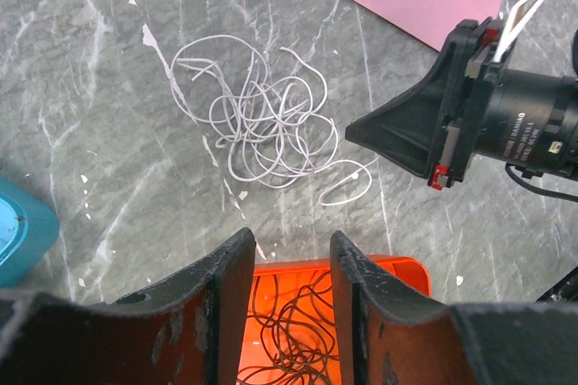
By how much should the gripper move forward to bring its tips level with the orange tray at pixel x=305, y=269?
4.3 cm.
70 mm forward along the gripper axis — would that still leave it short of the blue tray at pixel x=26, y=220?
No.
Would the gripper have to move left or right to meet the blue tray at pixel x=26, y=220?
Left.
